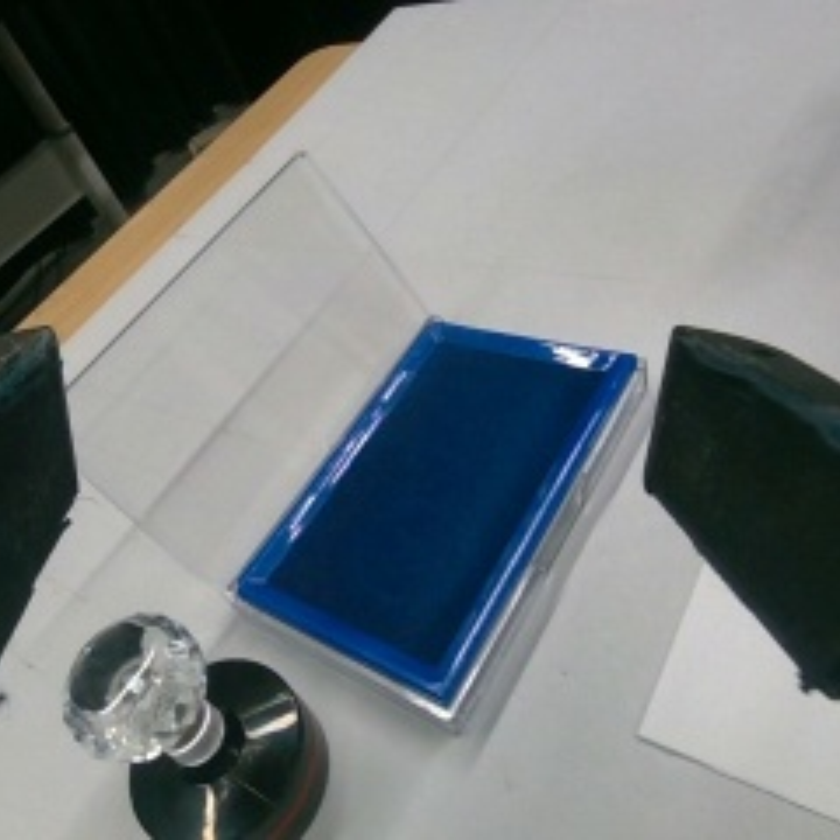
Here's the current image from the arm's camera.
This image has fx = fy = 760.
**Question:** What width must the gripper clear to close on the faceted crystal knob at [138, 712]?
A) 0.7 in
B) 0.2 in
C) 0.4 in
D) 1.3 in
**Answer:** D

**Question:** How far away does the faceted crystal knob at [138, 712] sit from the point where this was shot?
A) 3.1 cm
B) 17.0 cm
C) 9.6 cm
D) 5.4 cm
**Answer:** B

